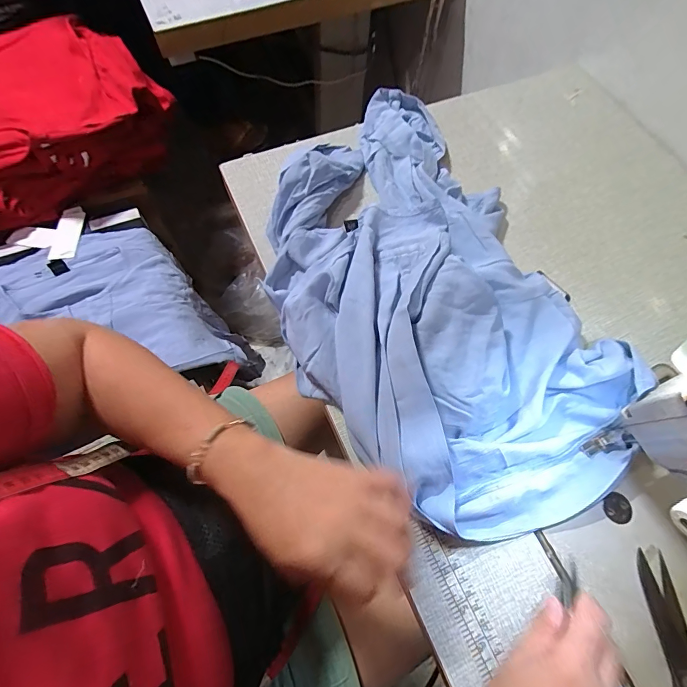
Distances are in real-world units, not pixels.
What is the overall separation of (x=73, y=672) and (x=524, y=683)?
25.2 centimetres

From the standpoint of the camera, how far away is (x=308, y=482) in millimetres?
259

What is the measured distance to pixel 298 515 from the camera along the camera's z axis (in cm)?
24.0

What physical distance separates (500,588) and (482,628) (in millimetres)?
31

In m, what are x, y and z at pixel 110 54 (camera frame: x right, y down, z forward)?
(-0.435, -0.541, 0.707)

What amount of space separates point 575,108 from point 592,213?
0.19 meters

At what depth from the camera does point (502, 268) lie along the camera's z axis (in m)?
0.36

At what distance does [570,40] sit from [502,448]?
1.982 ft

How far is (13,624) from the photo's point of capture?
0.18 meters

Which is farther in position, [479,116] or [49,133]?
[49,133]

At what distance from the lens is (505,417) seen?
33.2 centimetres

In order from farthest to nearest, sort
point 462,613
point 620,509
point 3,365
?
point 620,509
point 462,613
point 3,365

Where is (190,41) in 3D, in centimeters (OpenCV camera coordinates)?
(-23.9, -47.3, 59.2)

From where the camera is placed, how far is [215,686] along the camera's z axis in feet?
0.89

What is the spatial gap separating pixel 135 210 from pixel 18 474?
0.67 metres

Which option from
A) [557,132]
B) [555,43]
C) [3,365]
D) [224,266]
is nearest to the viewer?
[3,365]

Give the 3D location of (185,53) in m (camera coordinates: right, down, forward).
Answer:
(-0.254, -0.466, 0.608)

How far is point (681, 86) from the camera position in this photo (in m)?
0.46

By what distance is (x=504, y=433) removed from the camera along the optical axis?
323 mm

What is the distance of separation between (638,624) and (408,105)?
0.58 m

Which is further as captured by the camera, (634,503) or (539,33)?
(539,33)

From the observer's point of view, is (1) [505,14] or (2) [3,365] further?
(1) [505,14]

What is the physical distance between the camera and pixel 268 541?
9.68 inches
